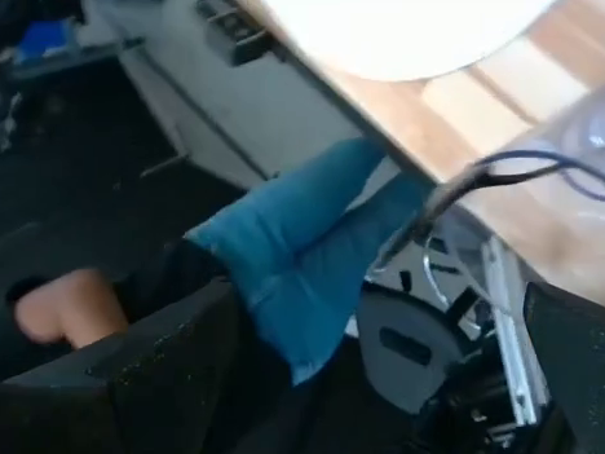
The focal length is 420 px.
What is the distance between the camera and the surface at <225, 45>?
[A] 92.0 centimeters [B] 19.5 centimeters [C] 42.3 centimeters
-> C
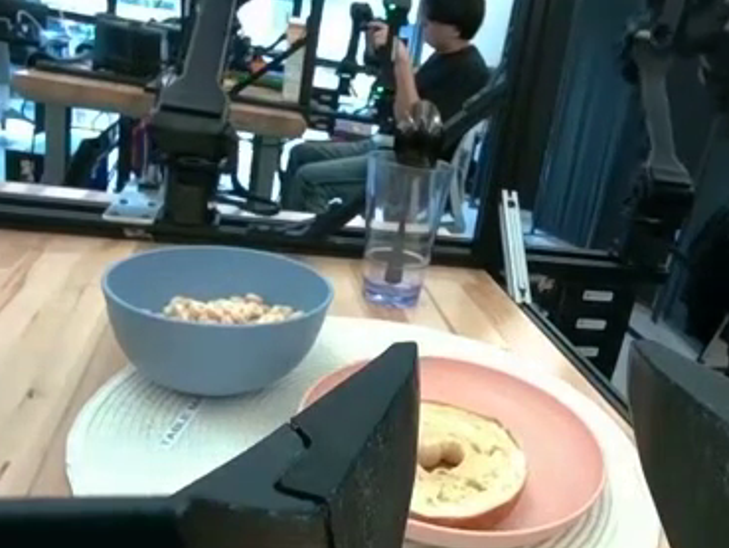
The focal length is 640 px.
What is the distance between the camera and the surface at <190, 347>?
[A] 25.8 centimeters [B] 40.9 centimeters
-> B
